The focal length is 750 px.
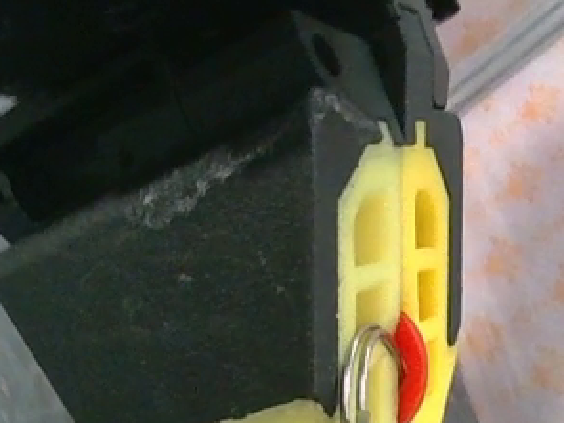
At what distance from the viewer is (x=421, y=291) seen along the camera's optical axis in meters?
0.12

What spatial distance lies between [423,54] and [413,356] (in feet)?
0.15

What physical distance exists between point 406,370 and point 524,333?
2.481 feet

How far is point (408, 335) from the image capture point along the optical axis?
0.10 m

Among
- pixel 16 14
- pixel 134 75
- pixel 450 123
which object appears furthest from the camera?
pixel 450 123

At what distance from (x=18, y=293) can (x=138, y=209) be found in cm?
2.5

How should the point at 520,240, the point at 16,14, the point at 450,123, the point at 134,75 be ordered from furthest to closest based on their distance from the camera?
1. the point at 520,240
2. the point at 450,123
3. the point at 134,75
4. the point at 16,14

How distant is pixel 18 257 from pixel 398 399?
0.185 ft

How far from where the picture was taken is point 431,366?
116mm

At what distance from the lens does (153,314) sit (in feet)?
0.31

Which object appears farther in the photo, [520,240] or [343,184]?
[520,240]

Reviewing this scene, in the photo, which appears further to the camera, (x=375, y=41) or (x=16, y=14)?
(x=375, y=41)

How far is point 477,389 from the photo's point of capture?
0.84 metres

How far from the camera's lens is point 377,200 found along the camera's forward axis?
96 mm

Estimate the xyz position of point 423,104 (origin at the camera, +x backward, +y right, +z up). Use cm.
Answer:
(-11.0, 2.1, 1.6)

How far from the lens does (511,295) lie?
83.0 cm

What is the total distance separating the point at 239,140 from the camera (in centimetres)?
9.0

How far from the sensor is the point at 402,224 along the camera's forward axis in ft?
0.34

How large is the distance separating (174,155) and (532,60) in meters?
0.86

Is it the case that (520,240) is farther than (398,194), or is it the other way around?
(520,240)

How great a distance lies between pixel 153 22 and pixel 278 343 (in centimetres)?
3.9

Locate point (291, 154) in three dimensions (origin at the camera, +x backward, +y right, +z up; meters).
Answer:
(-0.084, 0.001, 0.006)

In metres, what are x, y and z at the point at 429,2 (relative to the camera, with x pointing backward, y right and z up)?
(-0.140, 0.028, 0.040)
